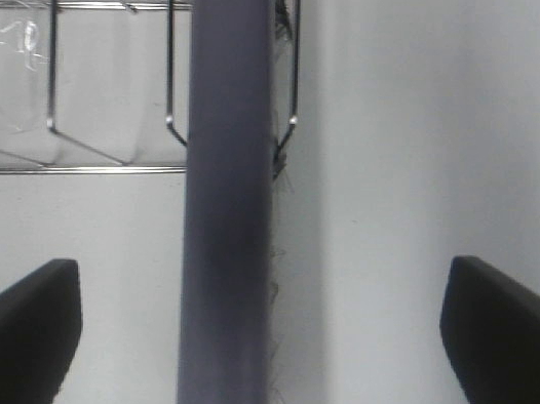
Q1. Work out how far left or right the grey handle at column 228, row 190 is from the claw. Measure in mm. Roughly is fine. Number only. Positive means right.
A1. -10

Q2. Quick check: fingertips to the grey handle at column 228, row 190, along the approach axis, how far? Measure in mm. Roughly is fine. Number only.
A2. 41

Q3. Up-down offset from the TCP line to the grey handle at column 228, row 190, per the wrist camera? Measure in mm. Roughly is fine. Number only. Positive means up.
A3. 8

